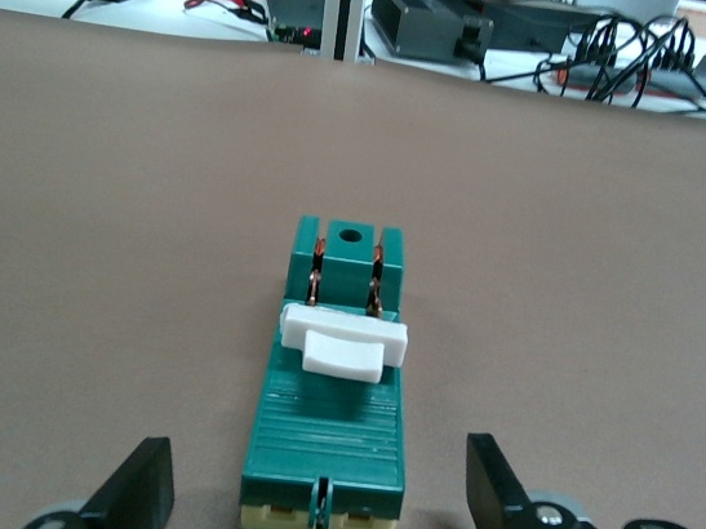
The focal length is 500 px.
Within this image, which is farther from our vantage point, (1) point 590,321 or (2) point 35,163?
(2) point 35,163

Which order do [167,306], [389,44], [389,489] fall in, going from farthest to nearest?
[389,44] > [167,306] > [389,489]

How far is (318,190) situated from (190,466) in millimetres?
187

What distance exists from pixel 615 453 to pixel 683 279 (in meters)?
0.150

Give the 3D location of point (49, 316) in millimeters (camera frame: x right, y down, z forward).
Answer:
(-118, 20, 194)

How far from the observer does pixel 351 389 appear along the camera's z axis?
0.481ft

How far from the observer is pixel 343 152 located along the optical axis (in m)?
0.353

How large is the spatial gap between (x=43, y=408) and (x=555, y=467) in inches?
6.79

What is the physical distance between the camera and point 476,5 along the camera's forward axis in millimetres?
683

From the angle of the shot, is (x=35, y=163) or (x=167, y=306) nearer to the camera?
(x=167, y=306)

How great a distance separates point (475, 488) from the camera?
0.137 metres

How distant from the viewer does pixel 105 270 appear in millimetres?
221

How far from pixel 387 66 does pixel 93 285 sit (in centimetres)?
41.6

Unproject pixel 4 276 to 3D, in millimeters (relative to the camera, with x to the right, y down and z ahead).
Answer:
(-146, 5, 209)

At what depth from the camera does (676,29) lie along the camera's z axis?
0.631 m

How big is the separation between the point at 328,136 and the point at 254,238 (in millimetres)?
146

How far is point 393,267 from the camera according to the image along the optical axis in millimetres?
172

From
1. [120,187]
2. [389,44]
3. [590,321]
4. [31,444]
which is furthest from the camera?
[389,44]

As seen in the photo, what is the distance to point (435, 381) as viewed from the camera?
0.195 m

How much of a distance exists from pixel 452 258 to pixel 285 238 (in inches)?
3.46

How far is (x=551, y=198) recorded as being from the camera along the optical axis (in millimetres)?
341

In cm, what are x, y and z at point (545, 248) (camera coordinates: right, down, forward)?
(11.0, -0.9, 28.6)

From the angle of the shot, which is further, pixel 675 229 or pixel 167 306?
pixel 675 229
